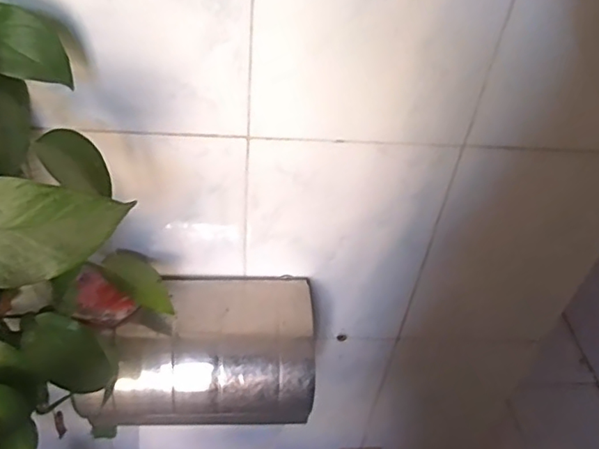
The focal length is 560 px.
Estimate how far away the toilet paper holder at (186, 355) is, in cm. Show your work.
Edges: (71, 398), (314, 395)
Actual span ≈ 26.0 cm
Apparent span = √((314 - 71)² + (398 - 395)²) = 243 px
Depth = focal length · actual span / apparent span = 560 · 26.0 / 243 = 59.9 cm
